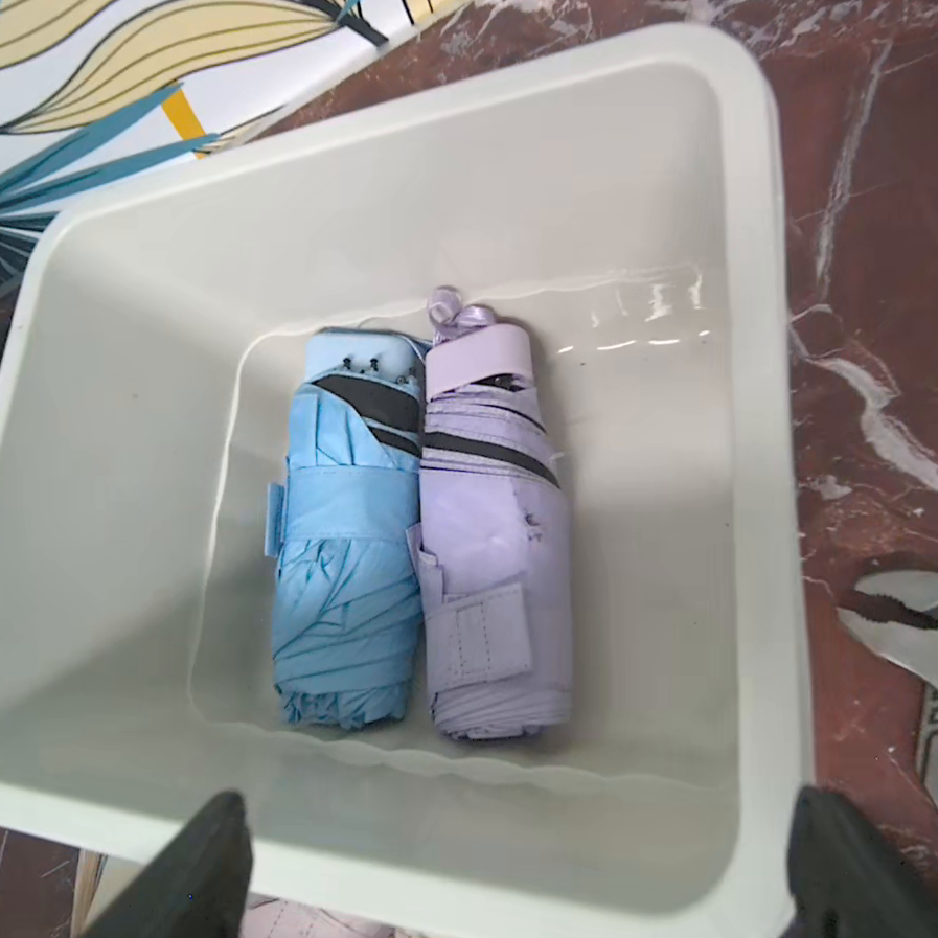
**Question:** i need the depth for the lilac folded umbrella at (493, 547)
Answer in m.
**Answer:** 0.283 m

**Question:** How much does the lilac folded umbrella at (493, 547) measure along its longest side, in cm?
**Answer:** 16.9 cm

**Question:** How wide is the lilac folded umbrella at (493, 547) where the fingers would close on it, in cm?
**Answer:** 6.4 cm

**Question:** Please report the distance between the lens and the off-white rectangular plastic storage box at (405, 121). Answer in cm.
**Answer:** 22.8 cm

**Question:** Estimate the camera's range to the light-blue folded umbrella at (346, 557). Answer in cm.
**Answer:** 30.4 cm

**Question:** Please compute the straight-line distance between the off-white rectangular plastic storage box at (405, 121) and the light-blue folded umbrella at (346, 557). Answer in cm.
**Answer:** 16.8 cm

